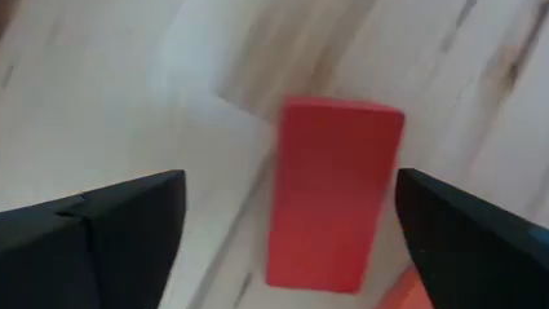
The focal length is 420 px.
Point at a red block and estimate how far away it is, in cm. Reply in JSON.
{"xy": [340, 136], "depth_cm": 9.8}
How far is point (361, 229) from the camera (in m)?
0.11
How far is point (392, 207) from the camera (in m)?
0.12
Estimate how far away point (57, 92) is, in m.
0.12
